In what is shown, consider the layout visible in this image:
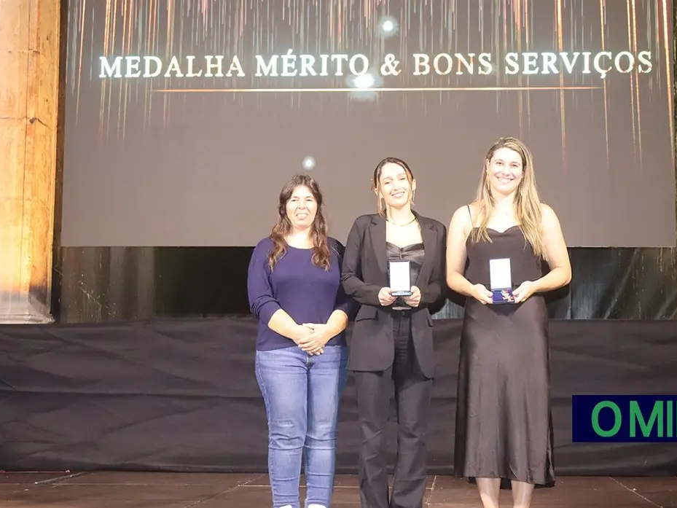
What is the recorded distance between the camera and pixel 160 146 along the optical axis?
6610 mm

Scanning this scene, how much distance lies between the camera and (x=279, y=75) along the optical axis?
6559mm

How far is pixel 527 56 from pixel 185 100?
2.64 meters

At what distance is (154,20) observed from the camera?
669cm

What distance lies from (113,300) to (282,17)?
274 centimetres

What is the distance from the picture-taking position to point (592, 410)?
5.12 meters

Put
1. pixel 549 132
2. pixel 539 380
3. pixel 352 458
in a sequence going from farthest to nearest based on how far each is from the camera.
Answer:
pixel 549 132, pixel 352 458, pixel 539 380

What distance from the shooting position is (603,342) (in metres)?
5.10

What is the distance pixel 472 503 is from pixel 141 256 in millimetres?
3978

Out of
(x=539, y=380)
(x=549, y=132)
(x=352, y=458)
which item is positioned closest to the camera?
(x=539, y=380)

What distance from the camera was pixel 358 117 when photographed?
6.48 m

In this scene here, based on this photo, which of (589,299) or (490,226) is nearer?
(490,226)

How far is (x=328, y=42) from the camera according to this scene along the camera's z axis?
6.55 meters

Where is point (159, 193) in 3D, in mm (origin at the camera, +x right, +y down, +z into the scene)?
(-1366, -464, 6579)

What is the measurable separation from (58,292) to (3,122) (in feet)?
4.73

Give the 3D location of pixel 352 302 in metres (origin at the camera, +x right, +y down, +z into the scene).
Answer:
(0.06, 0.20, 3.44)

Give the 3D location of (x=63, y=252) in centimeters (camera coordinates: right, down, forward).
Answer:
(-230, -1, 723)

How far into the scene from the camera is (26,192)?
22.3 ft

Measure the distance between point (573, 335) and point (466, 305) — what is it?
2197 millimetres

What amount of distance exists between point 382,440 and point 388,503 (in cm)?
28

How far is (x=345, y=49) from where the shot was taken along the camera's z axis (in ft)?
21.4

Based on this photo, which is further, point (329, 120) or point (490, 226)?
point (329, 120)

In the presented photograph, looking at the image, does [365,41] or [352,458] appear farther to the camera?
[365,41]
